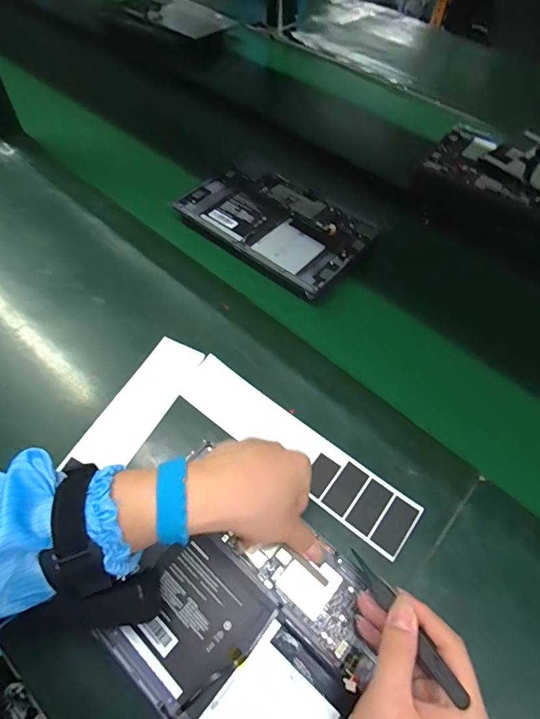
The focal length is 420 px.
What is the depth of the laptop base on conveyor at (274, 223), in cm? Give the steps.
Edge pixels: (205, 180), (348, 269)
Physical span ≈ 23.9 cm
Apparent span = √((348 - 205)² + (269 - 180)²) = 168 px
Distance = focal length × physical span / apparent span = 420 × 23.9 / 168 = 59.8 cm
